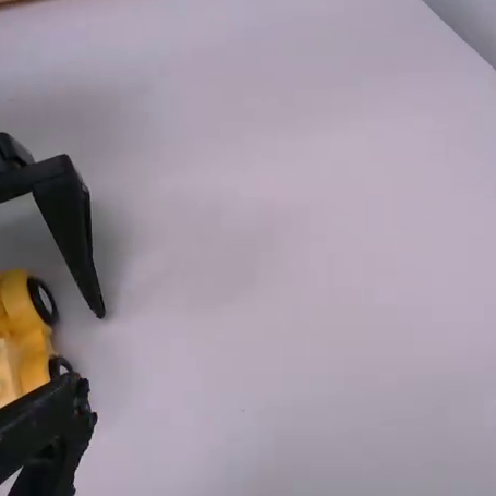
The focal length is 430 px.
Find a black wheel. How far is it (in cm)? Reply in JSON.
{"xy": [41, 297], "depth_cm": 23.1}
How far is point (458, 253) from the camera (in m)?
0.277
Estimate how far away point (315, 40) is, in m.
0.376
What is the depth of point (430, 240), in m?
0.280
